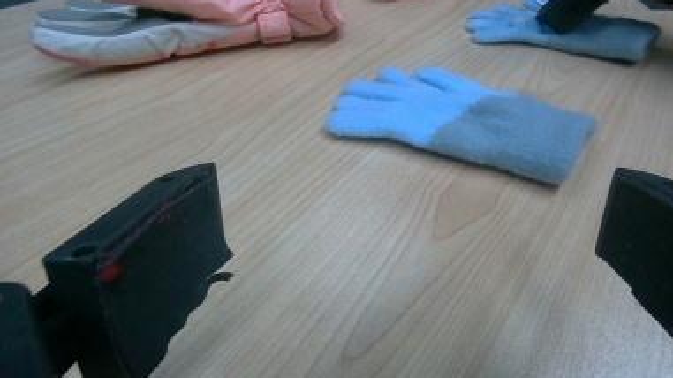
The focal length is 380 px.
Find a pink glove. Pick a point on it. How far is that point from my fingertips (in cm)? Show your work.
Where the fingertips would meet: at (407, 191), depth ~ 11.4 cm
Pink glove: at (276, 7), depth ~ 27.4 cm
Forward = object depth - fingertip depth = 27.4 - 11.4 = 16.0 cm
Right of the fingertips ~ -8.0 cm
Down from the fingertips ~ -12.1 cm
Straight-line distance = sqrt(forward**2 + right**2 + down**2) = sqrt(16.0**2 + (-8.0)**2 + (-12.1)**2) = 21.6 cm
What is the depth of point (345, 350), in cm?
12.3
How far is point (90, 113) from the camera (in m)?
0.228
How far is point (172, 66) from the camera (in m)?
0.274
